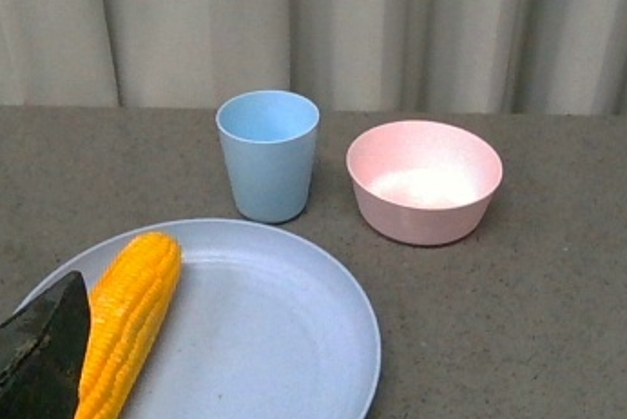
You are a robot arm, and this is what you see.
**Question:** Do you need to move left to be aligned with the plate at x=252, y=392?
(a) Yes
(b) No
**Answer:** (a)

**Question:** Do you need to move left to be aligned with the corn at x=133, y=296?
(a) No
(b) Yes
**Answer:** (b)

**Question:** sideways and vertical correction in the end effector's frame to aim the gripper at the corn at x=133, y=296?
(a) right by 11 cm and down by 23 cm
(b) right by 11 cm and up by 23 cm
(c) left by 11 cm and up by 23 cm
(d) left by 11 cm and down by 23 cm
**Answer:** (d)

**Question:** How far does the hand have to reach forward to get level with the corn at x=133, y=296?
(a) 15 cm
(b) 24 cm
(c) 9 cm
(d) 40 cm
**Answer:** (b)

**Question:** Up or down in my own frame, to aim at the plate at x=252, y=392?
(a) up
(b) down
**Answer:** (b)

